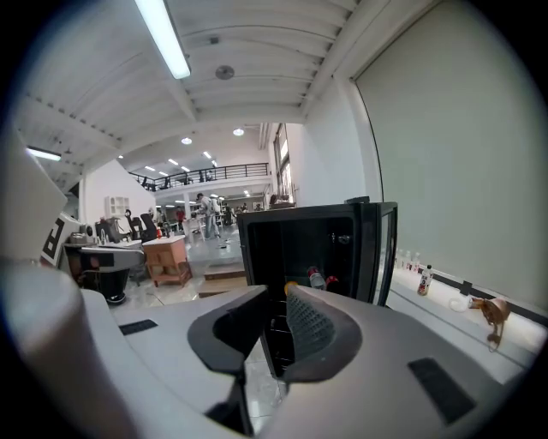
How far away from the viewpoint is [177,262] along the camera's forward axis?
183.4 centimetres

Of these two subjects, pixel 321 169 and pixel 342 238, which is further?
pixel 321 169

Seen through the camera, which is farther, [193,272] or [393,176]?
[193,272]

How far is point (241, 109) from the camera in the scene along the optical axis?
6.365 feet

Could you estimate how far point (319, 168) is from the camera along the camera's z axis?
205.5cm

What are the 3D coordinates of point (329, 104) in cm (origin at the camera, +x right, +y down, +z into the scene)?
(77.8, -169.5, 142.6)

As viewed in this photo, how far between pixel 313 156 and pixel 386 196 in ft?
4.87

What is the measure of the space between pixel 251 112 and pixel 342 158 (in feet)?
6.14

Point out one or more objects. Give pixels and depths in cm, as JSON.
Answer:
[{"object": "fridge", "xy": [342, 243], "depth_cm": 40.3}]

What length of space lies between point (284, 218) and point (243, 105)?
8.915 ft

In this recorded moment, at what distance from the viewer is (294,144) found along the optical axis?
3009mm

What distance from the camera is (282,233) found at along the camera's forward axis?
72.8cm

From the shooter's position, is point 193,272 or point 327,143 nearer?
point 327,143

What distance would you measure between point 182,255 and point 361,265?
103.43 inches

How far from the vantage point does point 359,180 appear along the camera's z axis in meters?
1.24

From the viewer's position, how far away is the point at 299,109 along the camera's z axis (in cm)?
215.0

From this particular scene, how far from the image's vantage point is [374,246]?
0.900 ft

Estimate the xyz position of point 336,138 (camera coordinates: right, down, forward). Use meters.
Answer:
(0.821, -1.117, 1.496)
